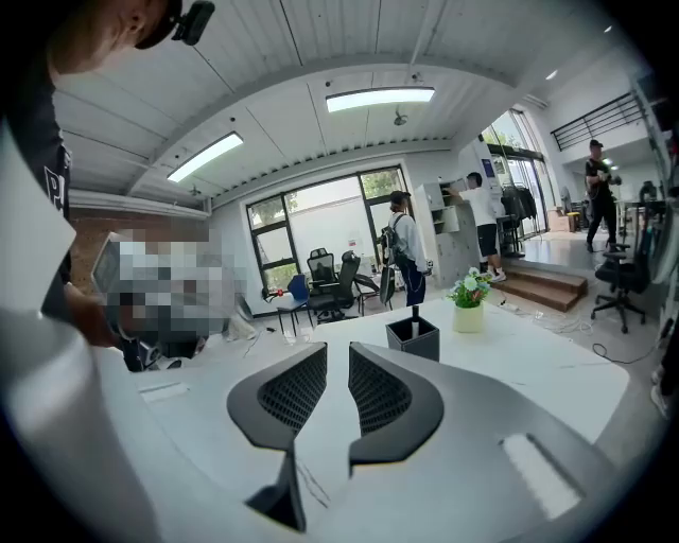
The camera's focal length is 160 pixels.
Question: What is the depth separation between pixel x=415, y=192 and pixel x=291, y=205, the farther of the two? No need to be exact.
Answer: Roughly 0.5 meters.

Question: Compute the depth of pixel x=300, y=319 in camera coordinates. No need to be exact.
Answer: Looks like 2.7 meters.

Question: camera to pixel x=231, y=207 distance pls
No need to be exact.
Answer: 3.1 meters or so.

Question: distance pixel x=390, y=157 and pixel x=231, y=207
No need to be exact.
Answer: Approximately 3.6 meters.

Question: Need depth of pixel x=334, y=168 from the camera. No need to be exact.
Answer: Roughly 2.9 meters.

